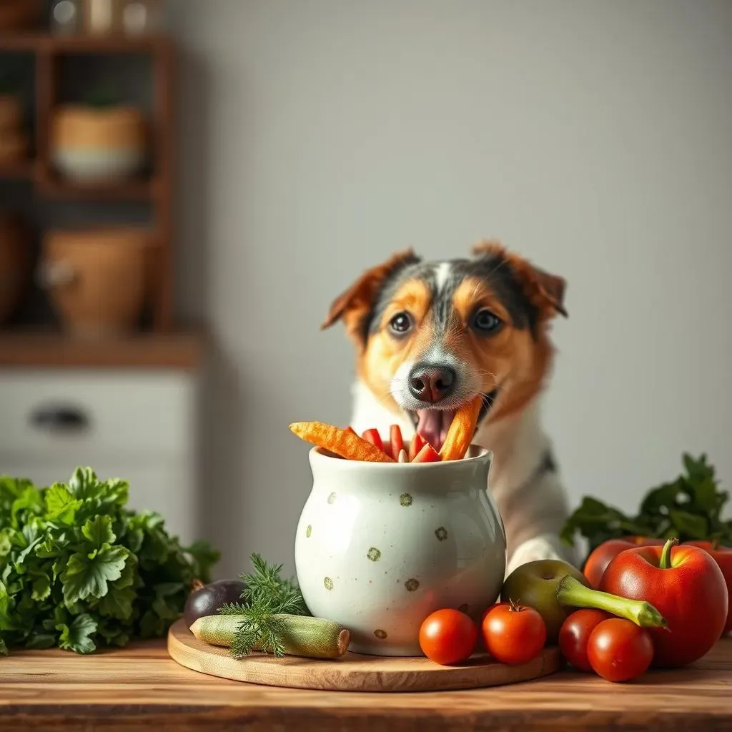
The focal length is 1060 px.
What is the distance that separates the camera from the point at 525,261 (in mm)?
1556

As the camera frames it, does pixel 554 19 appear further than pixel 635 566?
Yes

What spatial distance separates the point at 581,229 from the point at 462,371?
7.37 feet

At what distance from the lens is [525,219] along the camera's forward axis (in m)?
3.46

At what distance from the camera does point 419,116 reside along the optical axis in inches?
136

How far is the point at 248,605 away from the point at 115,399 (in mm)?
2139

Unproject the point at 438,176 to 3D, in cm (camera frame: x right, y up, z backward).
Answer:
(24, 62, -346)

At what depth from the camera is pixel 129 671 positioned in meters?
0.89

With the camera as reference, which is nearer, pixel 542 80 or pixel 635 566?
pixel 635 566

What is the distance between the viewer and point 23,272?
331 centimetres

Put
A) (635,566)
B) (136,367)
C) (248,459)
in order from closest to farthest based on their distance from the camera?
(635,566), (136,367), (248,459)

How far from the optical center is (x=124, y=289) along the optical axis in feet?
10.4

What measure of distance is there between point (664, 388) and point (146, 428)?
1699 mm

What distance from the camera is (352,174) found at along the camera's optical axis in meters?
3.46

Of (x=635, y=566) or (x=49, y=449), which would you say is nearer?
(x=635, y=566)

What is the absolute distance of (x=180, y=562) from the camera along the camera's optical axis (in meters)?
1.08

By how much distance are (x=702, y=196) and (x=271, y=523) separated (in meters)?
1.79

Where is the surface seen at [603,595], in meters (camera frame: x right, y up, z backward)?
(0.20, -0.19, -0.88)

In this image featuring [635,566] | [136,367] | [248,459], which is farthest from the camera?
[248,459]

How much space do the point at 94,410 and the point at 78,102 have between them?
1045 mm

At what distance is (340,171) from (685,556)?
8.85 ft

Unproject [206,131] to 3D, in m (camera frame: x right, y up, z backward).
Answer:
(-0.51, 0.76, -3.42)

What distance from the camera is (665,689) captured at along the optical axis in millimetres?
832
